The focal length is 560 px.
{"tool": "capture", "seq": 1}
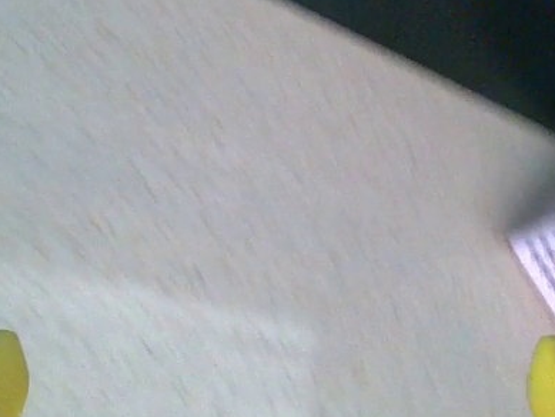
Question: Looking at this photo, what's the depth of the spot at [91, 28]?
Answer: Looks like 38.7 cm.

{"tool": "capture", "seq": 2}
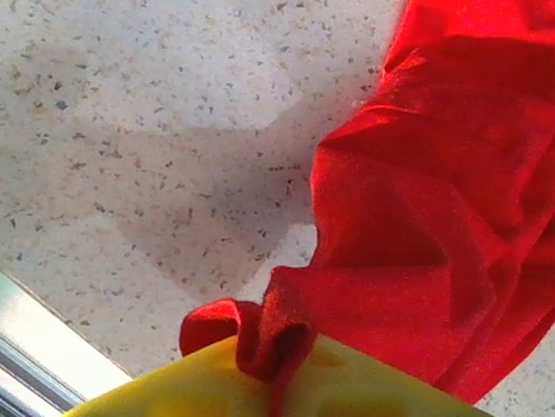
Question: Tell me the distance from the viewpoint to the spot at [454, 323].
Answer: I'd estimate 17.4 cm.

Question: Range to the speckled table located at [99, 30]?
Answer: Somewhere near 20.0 cm.

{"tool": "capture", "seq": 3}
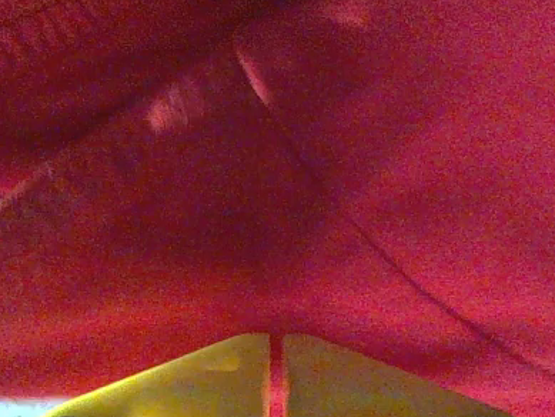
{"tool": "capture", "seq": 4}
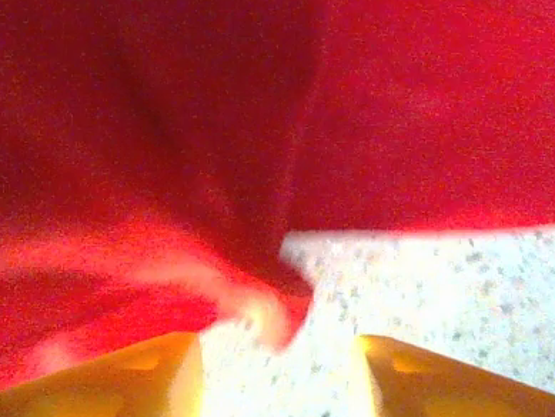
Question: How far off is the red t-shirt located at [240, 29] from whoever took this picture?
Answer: The camera is 7.6 cm from the red t-shirt located at [240, 29].

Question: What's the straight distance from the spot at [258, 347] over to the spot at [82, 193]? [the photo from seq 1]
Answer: About 15.4 cm, straight-line.

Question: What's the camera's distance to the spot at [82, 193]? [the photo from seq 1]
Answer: About 34.8 cm from the camera.

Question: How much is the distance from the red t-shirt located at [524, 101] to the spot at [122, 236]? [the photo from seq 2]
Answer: The distance is about 17.8 cm.

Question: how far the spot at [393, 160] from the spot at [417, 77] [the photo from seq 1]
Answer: 11.6 cm

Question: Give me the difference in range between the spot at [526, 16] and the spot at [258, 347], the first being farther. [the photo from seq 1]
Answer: Around 11.6 cm, I think.

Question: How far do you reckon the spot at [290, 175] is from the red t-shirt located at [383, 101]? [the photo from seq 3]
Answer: That's roughly 2.1 cm.

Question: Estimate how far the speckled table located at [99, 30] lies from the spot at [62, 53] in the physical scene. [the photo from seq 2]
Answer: Straight line: 1.6 cm.

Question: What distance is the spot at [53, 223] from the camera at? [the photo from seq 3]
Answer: I'd estimate 9.4 cm.

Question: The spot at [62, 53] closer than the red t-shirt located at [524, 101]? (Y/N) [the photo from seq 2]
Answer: Y

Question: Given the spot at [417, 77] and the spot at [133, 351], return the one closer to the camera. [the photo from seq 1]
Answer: The spot at [133, 351] is nearer the lens.

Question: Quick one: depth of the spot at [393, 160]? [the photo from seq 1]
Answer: Its depth is about 50.8 cm.

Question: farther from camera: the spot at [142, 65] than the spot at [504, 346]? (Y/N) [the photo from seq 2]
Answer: N

